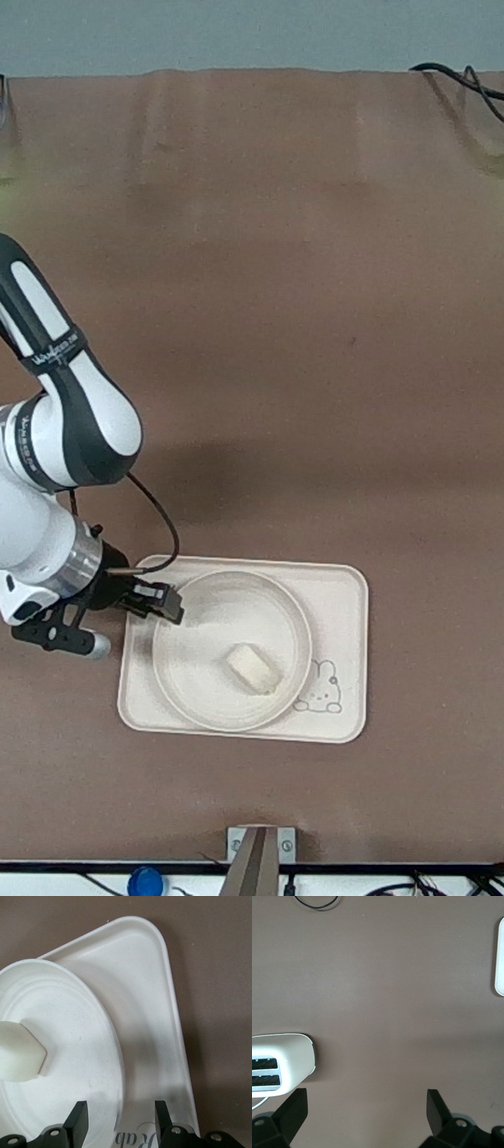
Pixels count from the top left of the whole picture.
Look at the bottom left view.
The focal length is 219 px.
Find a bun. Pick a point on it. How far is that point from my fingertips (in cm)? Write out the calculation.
Where the fingertips would meet: pixel (120, 1111), depth ≈ 16.4 cm
Bun: pixel (9, 1051), depth ≈ 19.1 cm
Ahead = object depth - fingertip depth = 19.1 - 16.4 = 2.7 cm
Right of the fingertips ≈ -9.9 cm
Down from the fingertips ≈ -4.2 cm
Distance = √(ahead² + right² + down²) = √(2.7² + (-9.9)² + (-4.2)²) = 11.1 cm
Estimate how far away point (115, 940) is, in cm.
17.2
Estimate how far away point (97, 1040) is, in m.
0.188
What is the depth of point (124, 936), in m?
0.167
